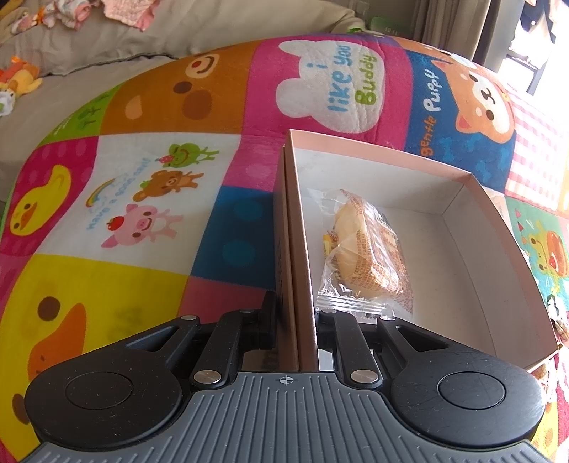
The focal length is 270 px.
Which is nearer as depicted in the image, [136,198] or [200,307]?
[200,307]

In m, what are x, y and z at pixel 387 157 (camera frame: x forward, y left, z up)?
(0.206, -0.086, 0.067)

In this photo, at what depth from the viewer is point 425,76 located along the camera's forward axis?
0.865ft

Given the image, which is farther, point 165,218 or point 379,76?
point 379,76

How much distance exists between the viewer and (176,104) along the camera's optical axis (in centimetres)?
26.9

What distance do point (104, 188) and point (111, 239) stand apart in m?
0.106

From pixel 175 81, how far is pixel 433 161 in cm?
30.3

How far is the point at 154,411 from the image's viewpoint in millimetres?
44

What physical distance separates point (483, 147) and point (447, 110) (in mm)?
78

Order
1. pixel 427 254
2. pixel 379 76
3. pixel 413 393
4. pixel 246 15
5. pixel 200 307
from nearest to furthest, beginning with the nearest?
pixel 413 393 → pixel 200 307 → pixel 427 254 → pixel 379 76 → pixel 246 15

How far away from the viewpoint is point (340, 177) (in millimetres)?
217

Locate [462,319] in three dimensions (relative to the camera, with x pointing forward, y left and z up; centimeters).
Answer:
(17.6, -14.5, -6.9)

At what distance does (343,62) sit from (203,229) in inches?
9.90

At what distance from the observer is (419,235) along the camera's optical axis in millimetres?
234

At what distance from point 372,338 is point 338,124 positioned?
26.0 cm

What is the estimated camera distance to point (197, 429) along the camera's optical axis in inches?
1.62

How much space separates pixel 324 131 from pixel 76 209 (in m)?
0.299

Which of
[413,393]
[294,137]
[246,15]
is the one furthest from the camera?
[246,15]

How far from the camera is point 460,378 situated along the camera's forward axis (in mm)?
52

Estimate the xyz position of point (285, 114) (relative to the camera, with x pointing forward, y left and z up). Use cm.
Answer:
(28.2, 0.1, 13.9)

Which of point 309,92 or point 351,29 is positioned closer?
point 309,92

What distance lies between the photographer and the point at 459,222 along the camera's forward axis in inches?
9.07

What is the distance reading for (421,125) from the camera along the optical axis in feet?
0.917
